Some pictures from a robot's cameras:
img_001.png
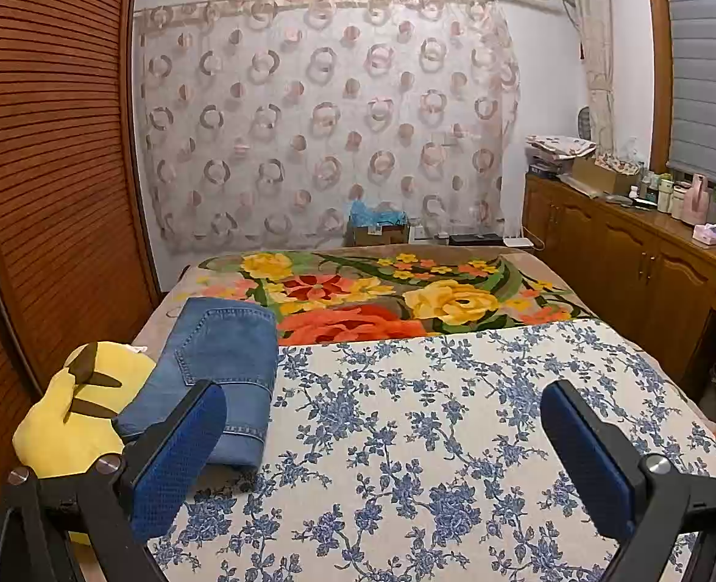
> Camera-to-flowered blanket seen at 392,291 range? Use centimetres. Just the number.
121.5
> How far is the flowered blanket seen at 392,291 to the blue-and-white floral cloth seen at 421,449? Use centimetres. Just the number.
88.0
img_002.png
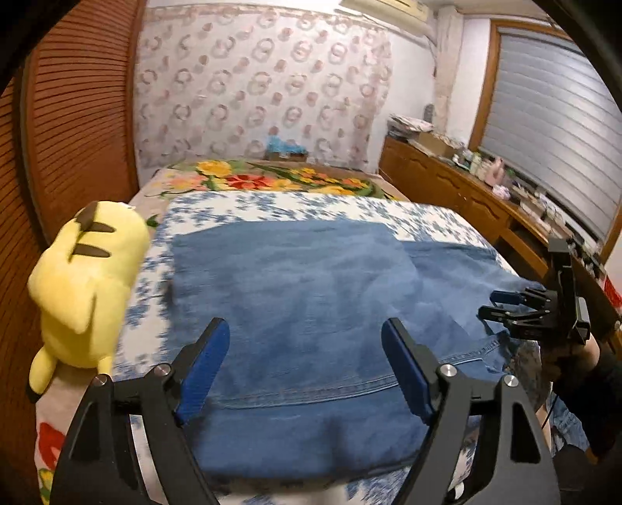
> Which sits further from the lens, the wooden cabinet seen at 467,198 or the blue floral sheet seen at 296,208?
wooden cabinet
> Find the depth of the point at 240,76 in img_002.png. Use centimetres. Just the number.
143.6
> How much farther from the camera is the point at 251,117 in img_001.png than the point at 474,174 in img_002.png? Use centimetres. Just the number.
37.6
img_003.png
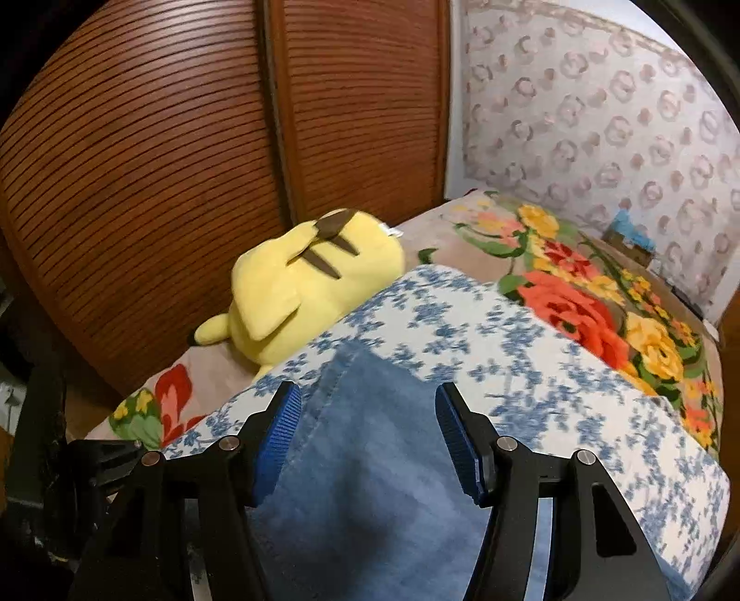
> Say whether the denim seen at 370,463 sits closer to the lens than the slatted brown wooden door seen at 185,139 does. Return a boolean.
True
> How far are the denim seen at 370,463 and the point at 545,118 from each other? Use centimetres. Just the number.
203.0
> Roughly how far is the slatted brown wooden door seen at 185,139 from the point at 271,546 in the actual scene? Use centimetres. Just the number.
65.2
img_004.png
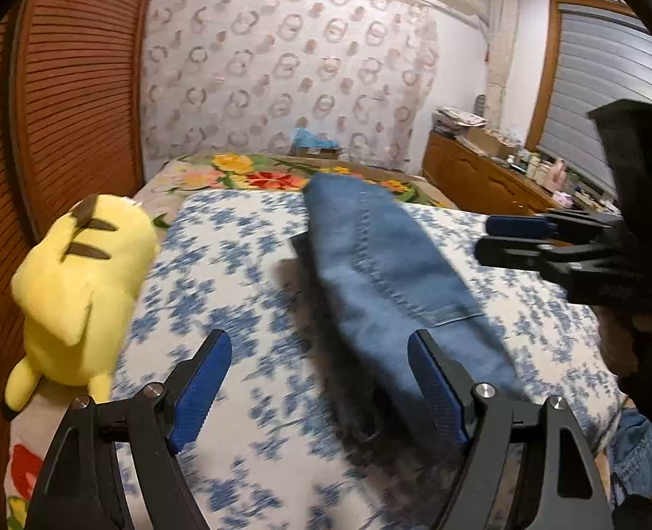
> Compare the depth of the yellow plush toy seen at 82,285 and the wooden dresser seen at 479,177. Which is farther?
wooden dresser
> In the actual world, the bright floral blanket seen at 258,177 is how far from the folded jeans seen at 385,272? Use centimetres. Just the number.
100.2
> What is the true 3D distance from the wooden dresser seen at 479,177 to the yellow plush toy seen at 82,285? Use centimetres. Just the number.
203.0
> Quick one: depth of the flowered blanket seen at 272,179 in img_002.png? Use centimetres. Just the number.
115.0
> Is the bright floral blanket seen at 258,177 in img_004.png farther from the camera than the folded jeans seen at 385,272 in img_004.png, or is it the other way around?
bright floral blanket
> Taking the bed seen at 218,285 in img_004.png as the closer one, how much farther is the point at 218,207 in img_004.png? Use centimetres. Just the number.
10.9
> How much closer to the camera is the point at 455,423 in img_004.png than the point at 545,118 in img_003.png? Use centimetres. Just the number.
116.3
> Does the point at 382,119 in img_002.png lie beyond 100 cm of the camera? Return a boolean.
True
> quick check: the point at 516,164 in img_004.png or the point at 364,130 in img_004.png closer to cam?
point at 516,164 in img_004.png
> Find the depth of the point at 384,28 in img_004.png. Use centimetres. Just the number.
147.6
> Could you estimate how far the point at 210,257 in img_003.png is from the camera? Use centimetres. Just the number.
60.0
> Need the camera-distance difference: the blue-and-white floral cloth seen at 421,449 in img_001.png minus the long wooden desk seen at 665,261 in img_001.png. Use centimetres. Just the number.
-78.6
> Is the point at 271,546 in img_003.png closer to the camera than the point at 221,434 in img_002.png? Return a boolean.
False
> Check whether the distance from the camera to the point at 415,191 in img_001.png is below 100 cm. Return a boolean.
False
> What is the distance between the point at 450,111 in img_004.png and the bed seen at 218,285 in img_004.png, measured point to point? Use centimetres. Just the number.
225.3
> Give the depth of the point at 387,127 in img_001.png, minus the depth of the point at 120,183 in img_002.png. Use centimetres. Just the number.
120.6
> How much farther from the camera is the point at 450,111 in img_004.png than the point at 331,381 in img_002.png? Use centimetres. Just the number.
163.9
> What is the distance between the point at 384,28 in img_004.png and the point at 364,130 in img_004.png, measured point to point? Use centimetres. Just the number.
88.4
